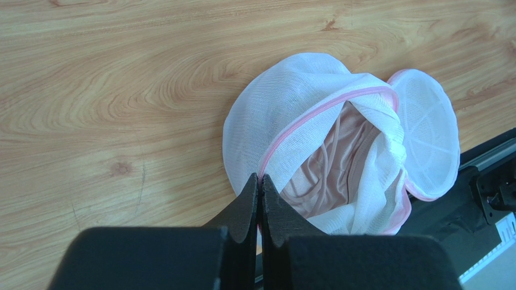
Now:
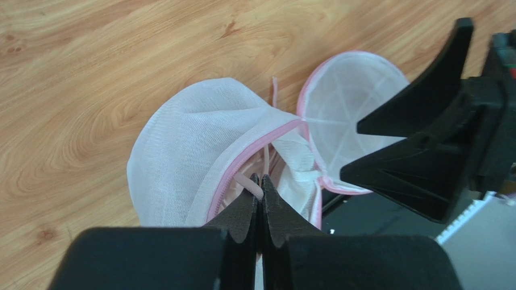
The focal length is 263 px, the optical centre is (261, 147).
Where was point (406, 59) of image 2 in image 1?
[460, 97]
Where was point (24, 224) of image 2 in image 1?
[103, 151]
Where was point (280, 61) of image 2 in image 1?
[364, 67]
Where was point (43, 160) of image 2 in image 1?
[140, 91]
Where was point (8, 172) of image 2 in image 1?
[103, 92]
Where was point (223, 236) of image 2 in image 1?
on the gripper
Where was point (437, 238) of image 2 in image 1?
[468, 269]
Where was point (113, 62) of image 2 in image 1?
[228, 21]
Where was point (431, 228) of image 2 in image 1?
[464, 257]
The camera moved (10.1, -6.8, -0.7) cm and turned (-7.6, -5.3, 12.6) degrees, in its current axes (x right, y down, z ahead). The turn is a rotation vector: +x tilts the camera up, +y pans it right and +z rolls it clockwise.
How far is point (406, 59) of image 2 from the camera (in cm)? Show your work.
In image 1: (460, 97)
Lens distortion: small
Corrected for the turn = (460, 97) rotated by (7.6, 5.3, -12.6) degrees = (490, 3)
Shift in x = 490 - 406 = 84 px
Pixels from centre = 490 - 261 = 229 px
Depth = (focal length * move right - pixels from centre * move ahead) / shift = (263 * 10.1 - 229 * (-0.7)) / 84 = (2656.3 - (-160.3)) / 84 = 2816.6 / 84 = 33.5 cm
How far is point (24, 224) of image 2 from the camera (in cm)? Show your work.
In image 1: (103, 151)
Lens distortion: small
Corrected for the turn = (103, 151) rotated by (7.6, 5.3, -12.6) degrees = (135, 147)
Shift in x = 135 - 24 = 111 px
Pixels from centre = 135 - 261 = -126 px
Depth = (focal length * move right - pixels from centre * move ahead) / shift = (263 * 10.1 - (-126) * (-0.7)) / 111 = (2656.3 - 88.2) / 111 = 2568.1 / 111 = 23.1 cm
